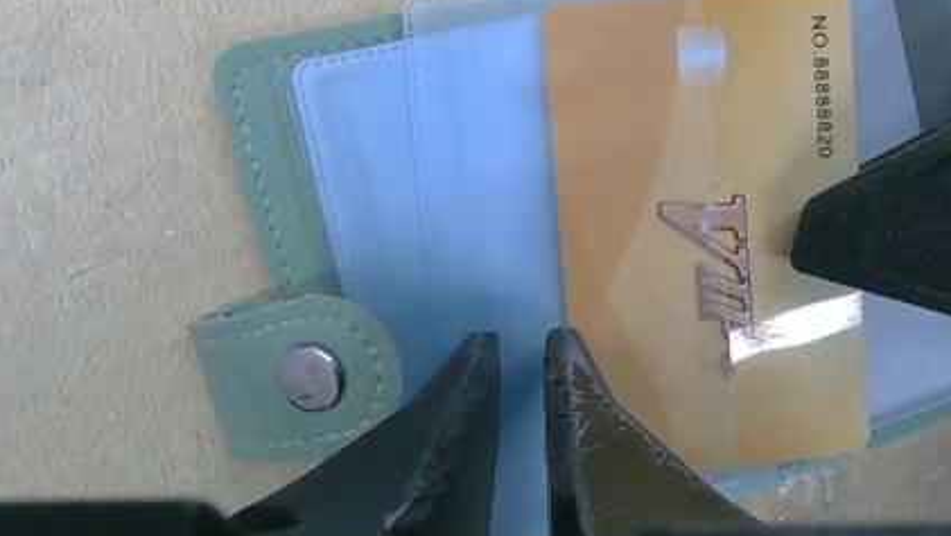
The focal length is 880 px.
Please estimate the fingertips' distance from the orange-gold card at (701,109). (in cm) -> About 5.2cm.
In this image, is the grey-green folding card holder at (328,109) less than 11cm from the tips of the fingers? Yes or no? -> Yes.
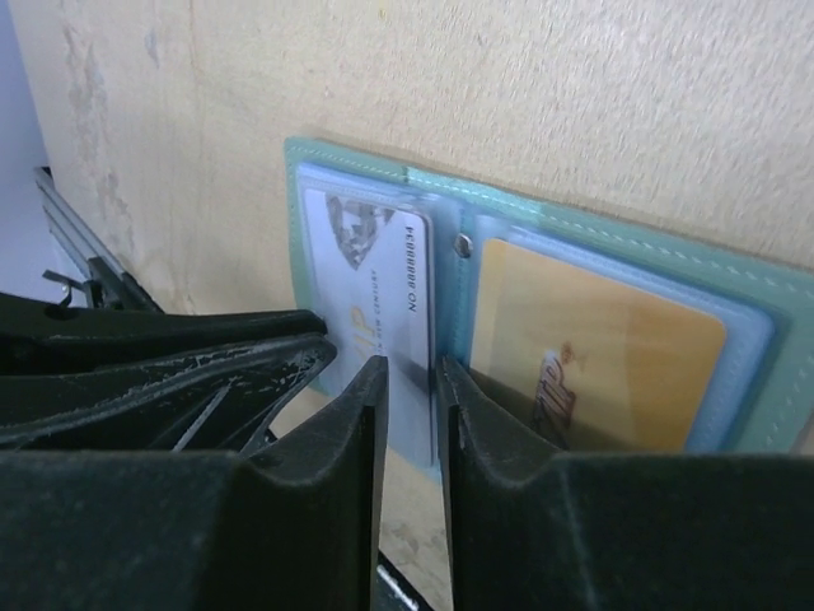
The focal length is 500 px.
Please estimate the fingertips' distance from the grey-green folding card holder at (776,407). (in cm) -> About 9.0cm.
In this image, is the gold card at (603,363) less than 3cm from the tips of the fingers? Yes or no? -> No.
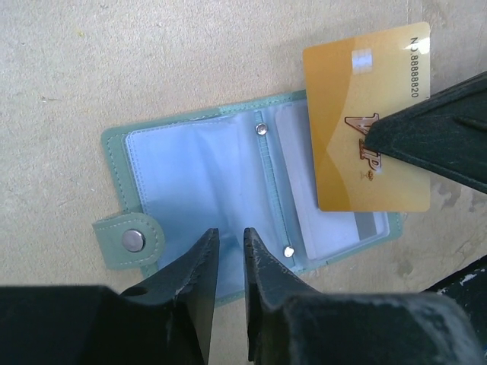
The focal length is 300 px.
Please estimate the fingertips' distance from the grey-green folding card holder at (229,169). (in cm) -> About 3.4cm.
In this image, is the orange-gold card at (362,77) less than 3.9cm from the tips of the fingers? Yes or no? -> No.
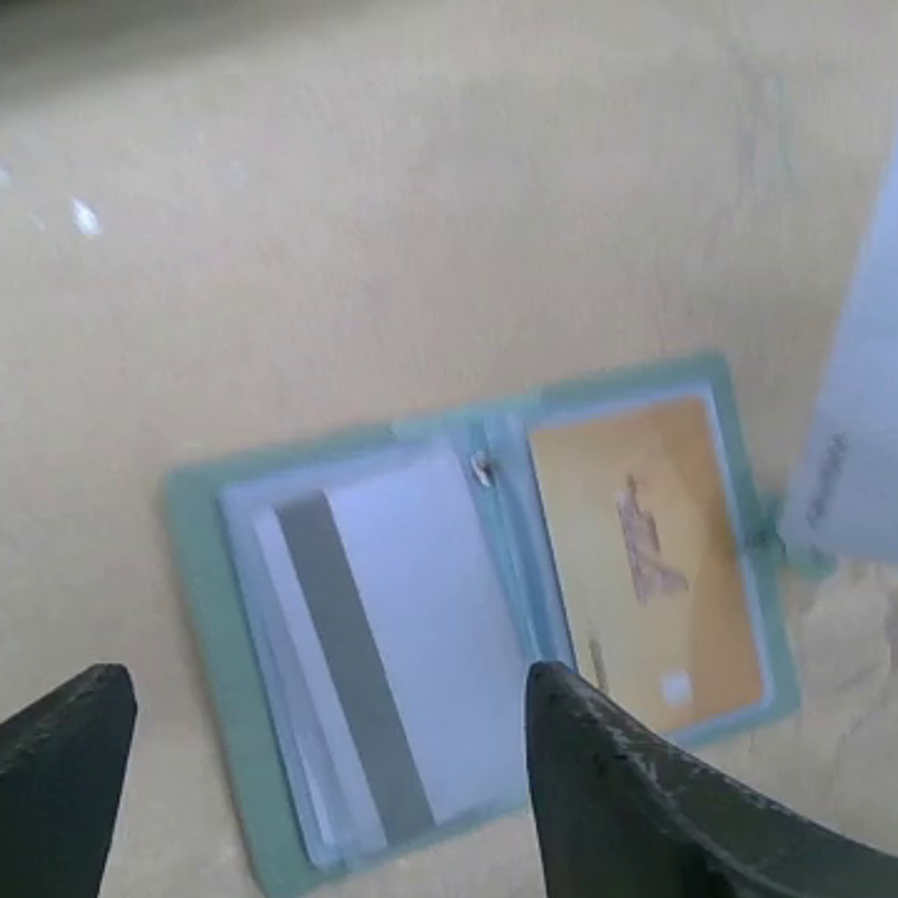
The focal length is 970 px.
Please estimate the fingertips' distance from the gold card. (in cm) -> About 14.4cm.
